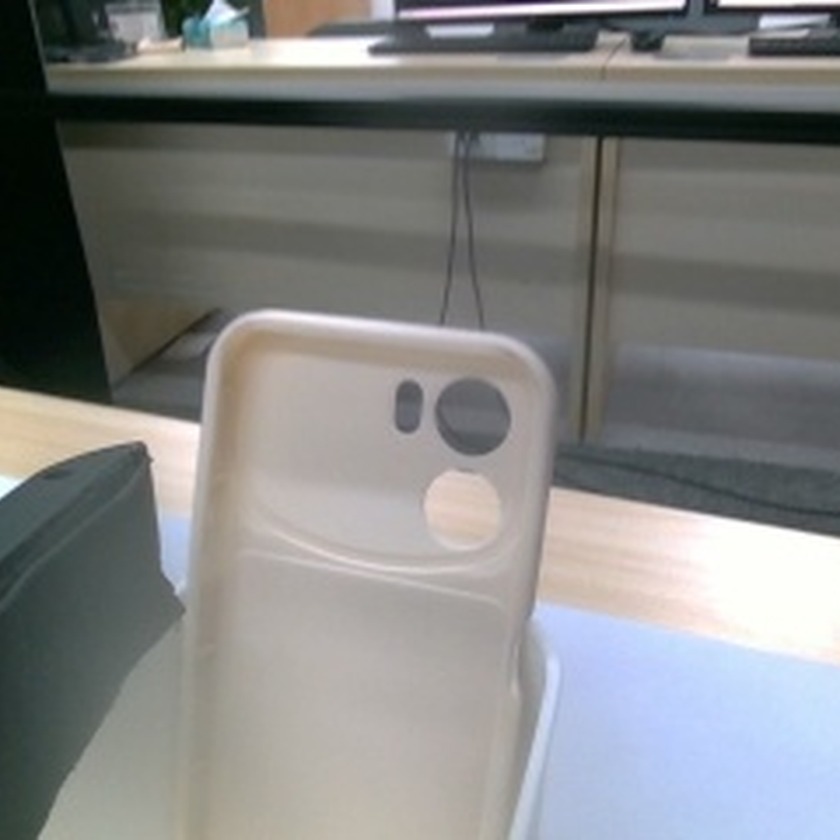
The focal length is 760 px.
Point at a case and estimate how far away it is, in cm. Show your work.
Location: (362, 614)
Edge pixels: (191, 572), (533, 594)
Size in the image = sqrt((533 - 191)^2 + (594 - 572)^2) = 343 px
Real size ≈ 8.2 cm
Depth = focal length * real size / size in the image = 760 * 8.2 / 343 = 18.2 cm
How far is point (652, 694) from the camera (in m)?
0.267
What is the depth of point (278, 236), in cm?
152.9
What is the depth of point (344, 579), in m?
0.183
